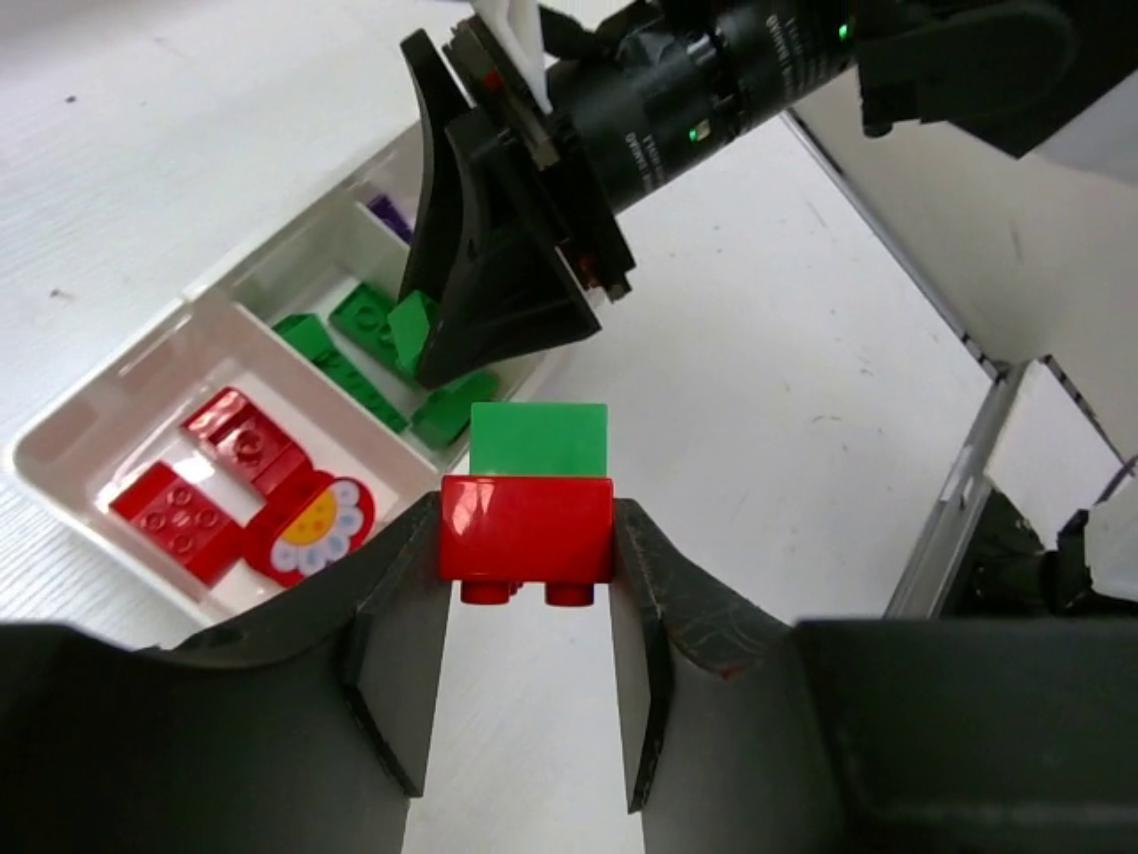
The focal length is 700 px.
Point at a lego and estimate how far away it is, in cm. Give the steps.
Position in the image: (175, 516)
Opposite edges: (134, 482), (233, 563)
Span in the image = √((233 - 134)² + (563 - 482)²) = 128 px
True span ≈ 6.0 cm
Depth = focal length × true span / span in the image = 700 × 6.0 / 128 = 32.8 cm
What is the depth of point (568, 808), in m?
0.402
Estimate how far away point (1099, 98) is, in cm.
20.5
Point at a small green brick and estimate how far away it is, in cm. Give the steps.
Position in the image: (413, 319)
Opposite edges: (398, 352), (421, 293)
Span in the image = √((421 - 398)² + (352 - 293)²) = 63 px
True span ≈ 2.9 cm
Depth = focal length × true span / span in the image = 700 × 2.9 / 63 = 32.2 cm
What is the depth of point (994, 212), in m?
0.700
